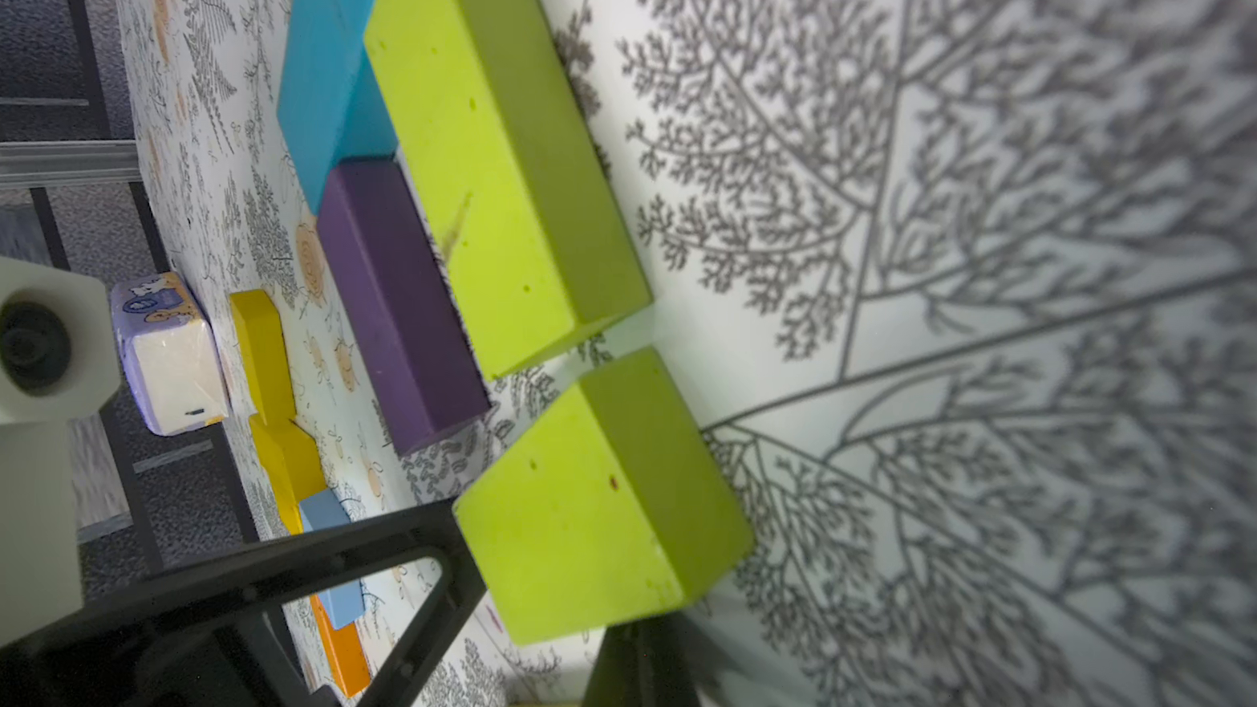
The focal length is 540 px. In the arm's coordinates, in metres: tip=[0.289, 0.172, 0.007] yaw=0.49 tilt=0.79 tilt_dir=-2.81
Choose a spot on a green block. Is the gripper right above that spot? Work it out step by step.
Green block: pixel (606, 528)
Going straight down, the gripper lands at: (647, 620)
Error right in the picture ≈ 0.005 m, after correcting for the viewing angle (in raw pixels, the point is left of the landing spot)
Error up in the picture ≈ 0.030 m
Picture right, in the arm's axes = (cos(yaw), sin(yaw)) = (cos(0.49), sin(0.49)) = (0.882, 0.471)
Picture up, in the arm's axes = (-sin(yaw), cos(yaw)) = (-0.471, 0.882)
Move = error right × picture right + error up × picture up = 0.005 × (0.882, 0.471) + 0.030 × (-0.471, 0.882) = (-0.010, 0.029) m
Target = tip + move = (0.289, 0.172) + (-0.010, 0.029) = (0.279, 0.201) m
Length of the move = √((-0.010)² + 0.029²) = 0.031 m
Lined up (within 0.02 m)? 0.031 ≥ 0.02, so no
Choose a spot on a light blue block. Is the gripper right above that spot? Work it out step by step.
Light blue block: pixel (333, 116)
Going straight down, the gripper lands at: (647, 620)
Error right in the picture ≈ -0.076 m
Error up in the picture ≈ 0.079 m
Picture right, in the arm's axes = (cos(yaw), sin(yaw)) = (cos(0.49), sin(0.49)) = (0.882, 0.471)
Picture up, in the arm's axes = (-sin(yaw), cos(yaw)) = (-0.471, 0.882)
Move = error right × picture right + error up × picture up = -0.076 × (0.882, 0.471) + 0.079 × (-0.471, 0.882) = (-0.104, 0.034) m
Target = tip + move = (0.289, 0.172) + (-0.104, 0.034) = (0.185, 0.206) m
Length of the move = √((-0.104)² + 0.034²) = 0.109 m
Lined up (within 0.02 m)? 0.109 ≥ 0.02, so no
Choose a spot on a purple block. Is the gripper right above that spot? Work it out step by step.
Purple block: pixel (424, 374)
Going straight down, the gripper lands at: (647, 620)
Error right in the picture ≈ -0.054 m
Error up in the picture ≈ 0.031 m
Picture right, in the arm's axes = (cos(yaw), sin(yaw)) = (cos(0.49), sin(0.49)) = (0.882, 0.471)
Picture up, in the arm's axes = (-sin(yaw), cos(yaw)) = (-0.471, 0.882)
Move = error right × picture right + error up × picture up = -0.054 × (0.882, 0.471) + 0.031 × (-0.471, 0.882) = (-0.062, 0.002) m
Target = tip + move = (0.289, 0.172) + (-0.062, 0.002) = (0.227, 0.174) m
Length of the move = √((-0.062)² + 0.002²) = 0.062 m
Lined up (within 0.02 m)? 0.062 ≥ 0.02, so no
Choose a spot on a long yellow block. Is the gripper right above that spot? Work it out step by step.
Long yellow block: pixel (258, 324)
Going straight down, the gripper lands at: (647, 620)
Error right in the picture ≈ -0.249 m
Error up in the picture ≈ -0.011 m, after correcting for the viewing angle (in raw pixels, the point is above the landing spot)
Picture right, in the arm's axes = (cos(yaw), sin(yaw)) = (cos(0.49), sin(0.49)) = (0.882, 0.471)
Picture up, in the arm's axes = (-sin(yaw), cos(yaw)) = (-0.471, 0.882)
Move = error right × picture right + error up × picture up = -0.249 × (0.882, 0.471) + (-0.011) × (-0.471, 0.882) = (-0.214, -0.127) m
Target = tip + move = (0.289, 0.172) + (-0.214, -0.127) = (0.075, 0.045) m
Length of the move = √((-0.214)² + (-0.127)²) = 0.249 m
Lined up (within 0.02 m)? 0.249 ≥ 0.02, so no
